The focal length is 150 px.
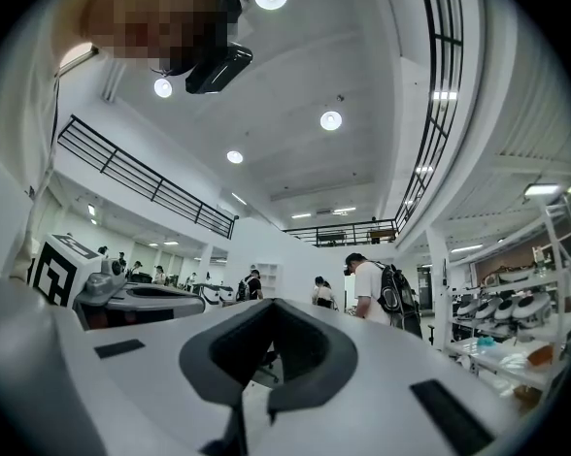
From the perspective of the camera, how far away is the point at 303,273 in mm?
3669

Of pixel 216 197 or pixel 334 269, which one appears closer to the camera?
pixel 334 269

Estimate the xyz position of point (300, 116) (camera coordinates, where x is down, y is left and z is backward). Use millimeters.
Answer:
(-3289, -483, -3736)

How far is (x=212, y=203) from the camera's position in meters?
4.955

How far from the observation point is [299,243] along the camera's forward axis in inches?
160.47

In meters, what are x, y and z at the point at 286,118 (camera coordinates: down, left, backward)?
(-3.292, -0.082, -3.826)

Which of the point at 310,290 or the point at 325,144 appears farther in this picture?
the point at 325,144

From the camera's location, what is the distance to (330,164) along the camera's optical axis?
5.272 m

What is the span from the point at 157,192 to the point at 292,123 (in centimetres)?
445.9

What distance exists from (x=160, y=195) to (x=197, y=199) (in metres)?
1.153

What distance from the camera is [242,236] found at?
16.679 ft

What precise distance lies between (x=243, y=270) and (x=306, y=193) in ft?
14.764

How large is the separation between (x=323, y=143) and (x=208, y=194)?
14.478 ft

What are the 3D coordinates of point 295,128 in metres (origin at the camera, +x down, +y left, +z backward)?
(-3.133, -0.353, -4.105)

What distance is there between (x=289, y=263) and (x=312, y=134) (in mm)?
4057

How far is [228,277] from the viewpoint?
4600mm

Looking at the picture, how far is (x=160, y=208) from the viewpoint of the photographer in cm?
299.8

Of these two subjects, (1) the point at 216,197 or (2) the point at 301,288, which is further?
(1) the point at 216,197

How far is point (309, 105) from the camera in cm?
337.0

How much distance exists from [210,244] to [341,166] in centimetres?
554.5

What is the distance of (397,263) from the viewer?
165.11 inches
